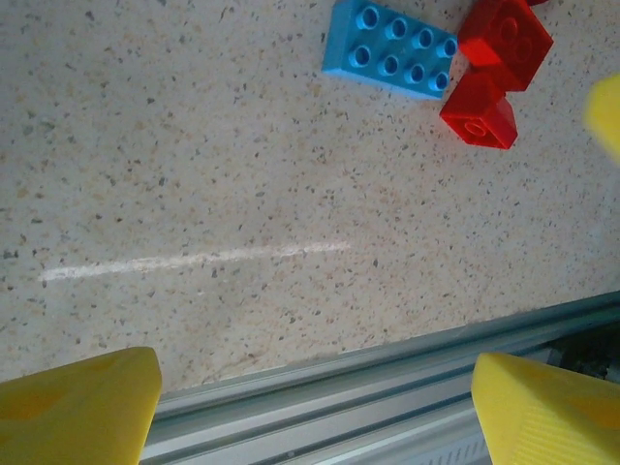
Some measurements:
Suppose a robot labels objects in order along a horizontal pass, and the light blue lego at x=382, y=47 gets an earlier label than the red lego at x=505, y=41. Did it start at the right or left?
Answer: left
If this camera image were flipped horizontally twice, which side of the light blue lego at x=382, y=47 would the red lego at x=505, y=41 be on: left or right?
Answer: right
